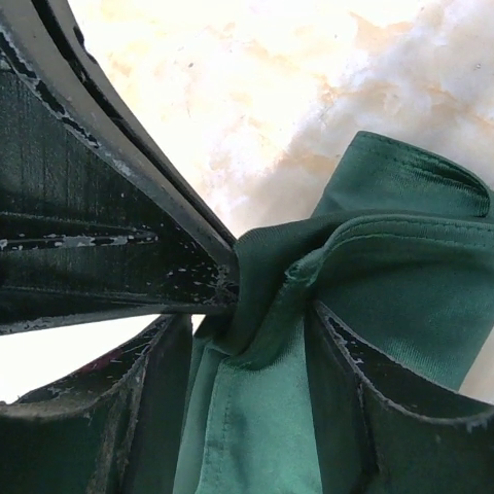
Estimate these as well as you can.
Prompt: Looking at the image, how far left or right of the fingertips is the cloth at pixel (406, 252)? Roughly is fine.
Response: Right 5 centimetres.

